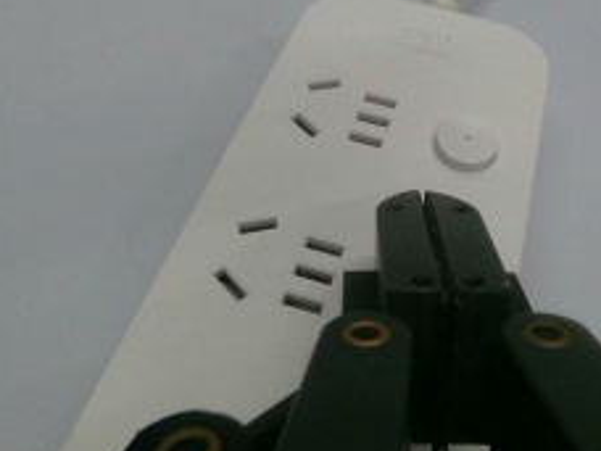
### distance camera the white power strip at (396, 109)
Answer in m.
It's roughly 0.137 metres from the lens.

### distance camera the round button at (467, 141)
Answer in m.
It's roughly 0.131 metres from the lens.

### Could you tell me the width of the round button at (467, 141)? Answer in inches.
Roughly 0.5 inches.

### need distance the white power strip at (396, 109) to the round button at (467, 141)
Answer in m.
Around 0.019 metres.

